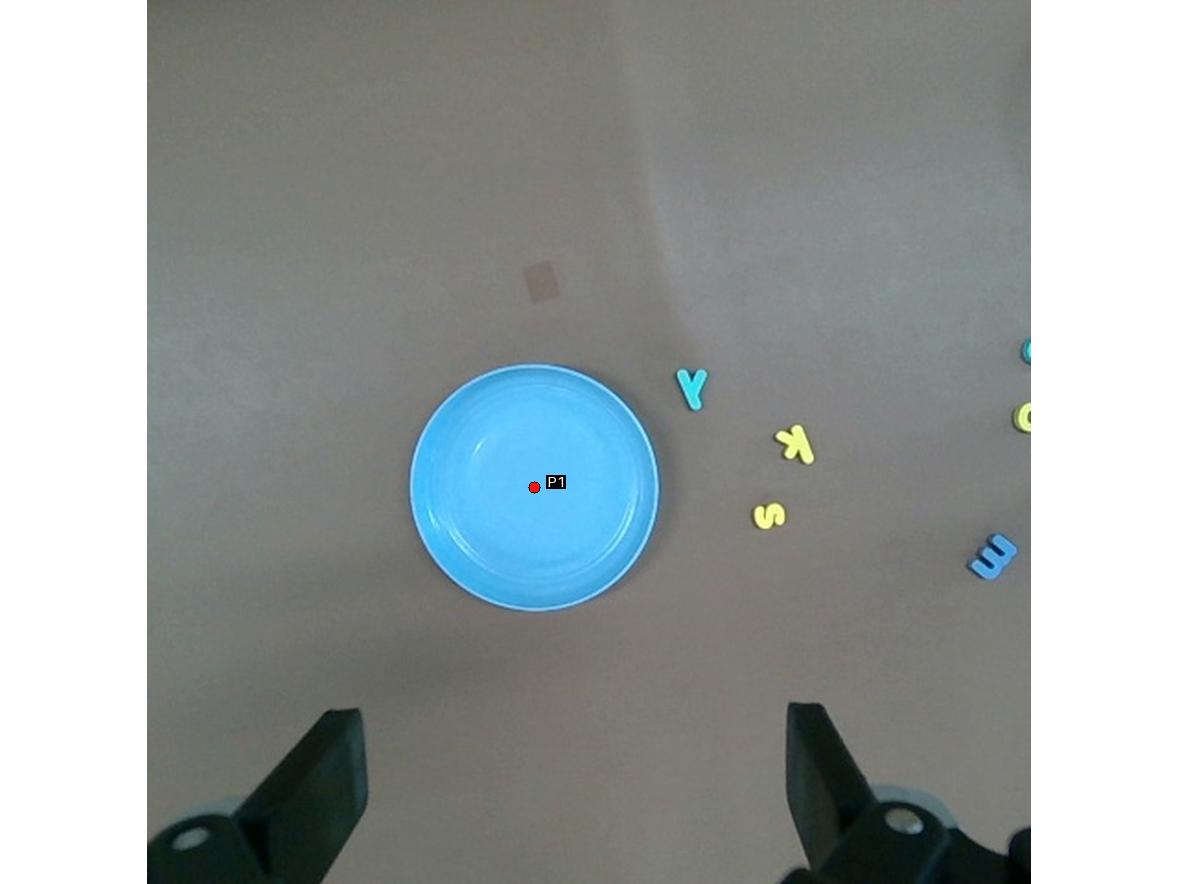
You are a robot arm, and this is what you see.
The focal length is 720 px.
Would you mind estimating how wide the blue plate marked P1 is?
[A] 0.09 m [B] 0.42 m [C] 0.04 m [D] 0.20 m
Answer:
D
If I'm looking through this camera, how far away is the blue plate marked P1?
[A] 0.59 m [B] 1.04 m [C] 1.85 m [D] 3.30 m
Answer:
A
